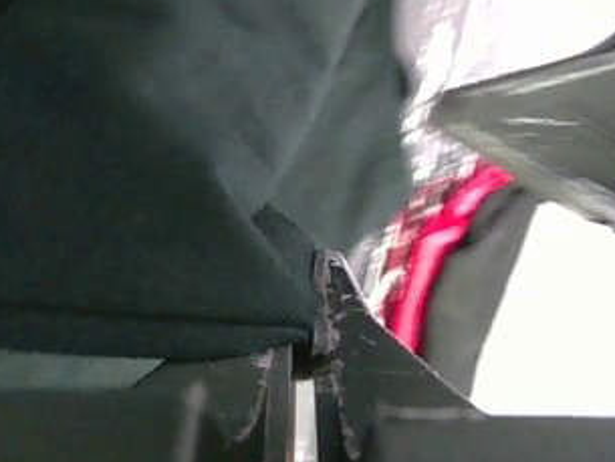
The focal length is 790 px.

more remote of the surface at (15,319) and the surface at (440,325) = surface at (440,325)
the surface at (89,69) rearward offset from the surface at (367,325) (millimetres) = 29
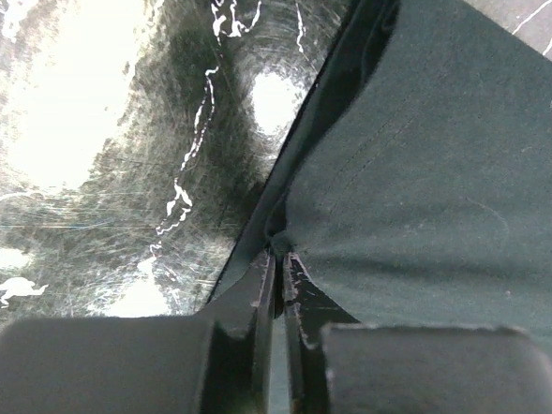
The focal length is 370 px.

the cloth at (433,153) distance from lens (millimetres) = 141
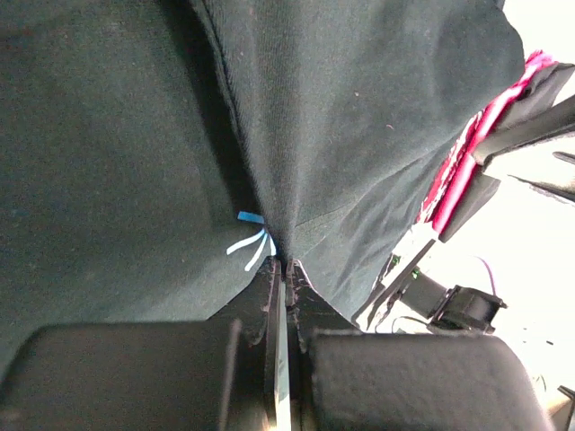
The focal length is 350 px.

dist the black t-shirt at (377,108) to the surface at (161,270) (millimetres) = 123
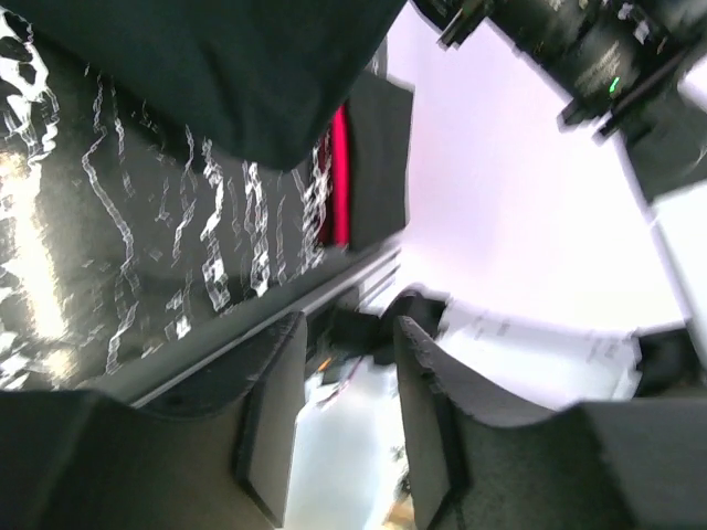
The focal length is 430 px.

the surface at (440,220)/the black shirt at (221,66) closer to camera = black shirt at (221,66)
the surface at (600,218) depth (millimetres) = 686
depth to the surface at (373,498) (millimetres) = 835
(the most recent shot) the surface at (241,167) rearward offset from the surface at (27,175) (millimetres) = 158
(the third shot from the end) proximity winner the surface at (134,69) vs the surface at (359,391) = surface at (359,391)
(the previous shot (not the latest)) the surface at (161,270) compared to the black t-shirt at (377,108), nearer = surface at (161,270)
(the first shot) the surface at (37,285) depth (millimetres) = 112
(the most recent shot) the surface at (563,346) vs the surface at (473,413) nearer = surface at (473,413)
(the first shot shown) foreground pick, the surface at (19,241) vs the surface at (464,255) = surface at (19,241)
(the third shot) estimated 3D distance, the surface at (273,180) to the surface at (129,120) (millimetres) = 60
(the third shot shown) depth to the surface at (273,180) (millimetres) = 135
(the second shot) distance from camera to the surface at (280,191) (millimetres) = 138
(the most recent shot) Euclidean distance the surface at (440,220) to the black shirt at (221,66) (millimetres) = 576
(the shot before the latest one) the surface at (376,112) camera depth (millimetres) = 170
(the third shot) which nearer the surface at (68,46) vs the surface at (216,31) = surface at (68,46)
